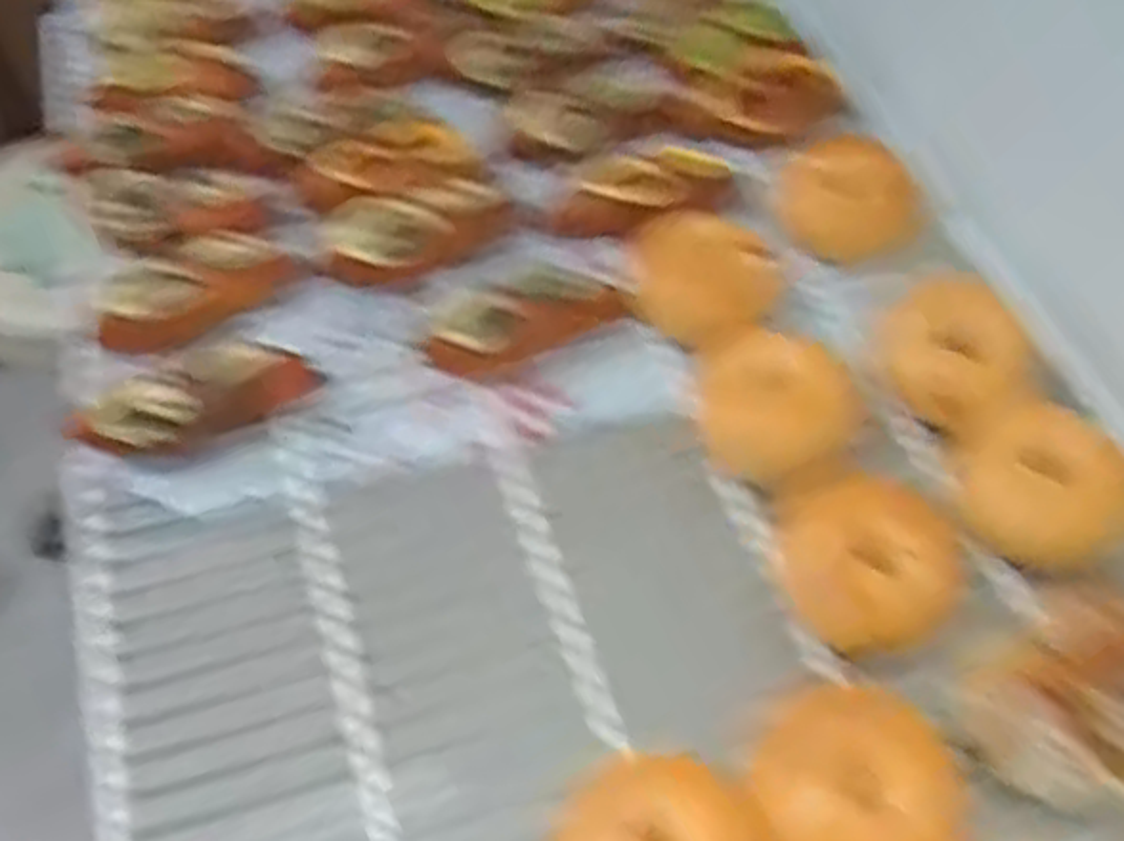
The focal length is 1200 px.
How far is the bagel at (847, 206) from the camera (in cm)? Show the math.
Edge pixels: (773, 199), (920, 199)
Actual size ≈ 10.1 cm
Size in pixels = 920 − 773 = 147 px
Depth = focal length × actual size / size in pixels = 1200 × 10.1 / 147 = 82.4 cm
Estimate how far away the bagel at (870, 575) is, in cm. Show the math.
Edge pixels: (778, 563), (963, 563)
Actual size ≈ 10.1 cm
Size in pixels = 963 − 778 = 185 px
Depth = focal length × actual size / size in pixels = 1200 × 10.1 / 185 = 65.5 cm
